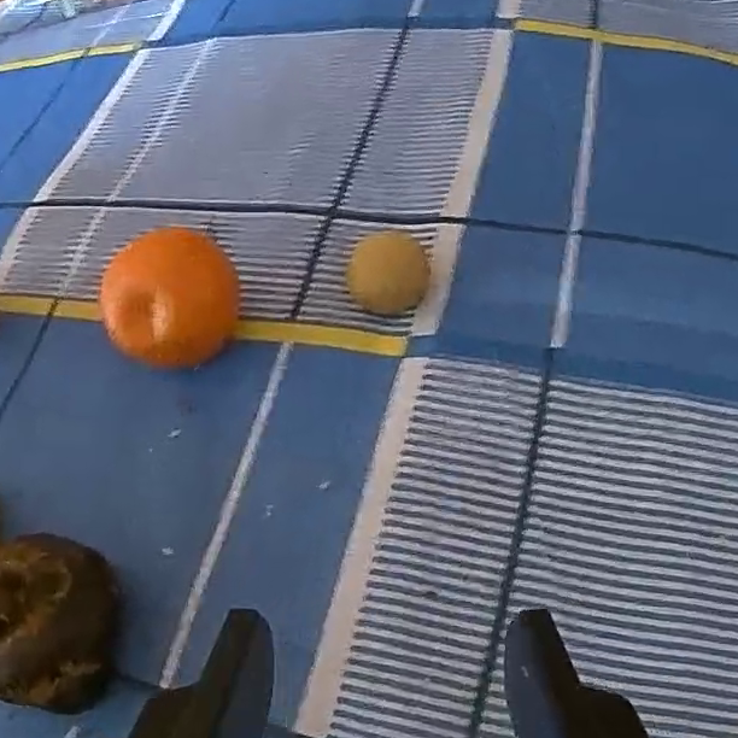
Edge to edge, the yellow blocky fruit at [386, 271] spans 2.4cm.
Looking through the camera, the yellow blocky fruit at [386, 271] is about 20.4cm away.
